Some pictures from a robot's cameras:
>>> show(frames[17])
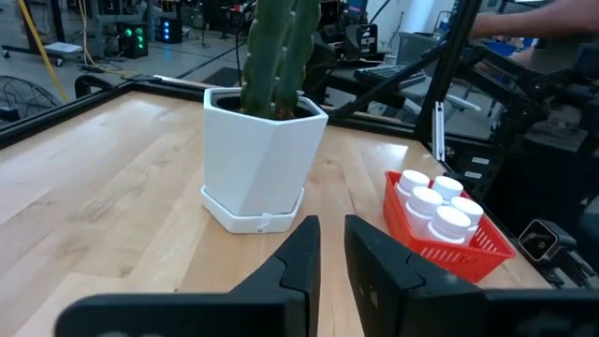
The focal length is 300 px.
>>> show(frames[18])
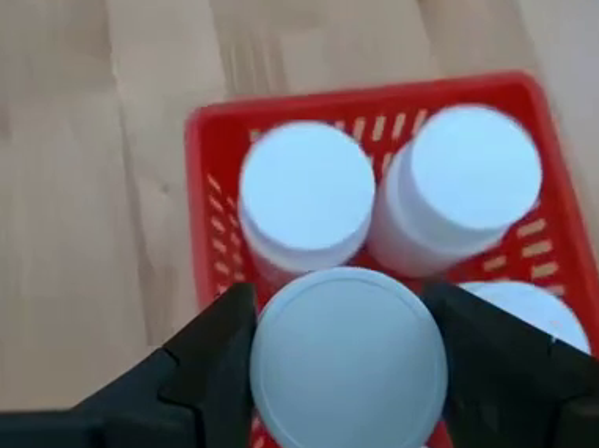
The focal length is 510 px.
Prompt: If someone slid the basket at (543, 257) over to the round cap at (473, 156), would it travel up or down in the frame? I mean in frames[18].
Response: up

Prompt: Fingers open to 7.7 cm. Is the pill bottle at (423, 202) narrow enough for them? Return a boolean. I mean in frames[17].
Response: true

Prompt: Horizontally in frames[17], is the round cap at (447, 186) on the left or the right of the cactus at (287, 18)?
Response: right

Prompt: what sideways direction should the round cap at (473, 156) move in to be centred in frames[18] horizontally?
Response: left

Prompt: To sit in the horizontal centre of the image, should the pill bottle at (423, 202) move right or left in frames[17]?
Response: left

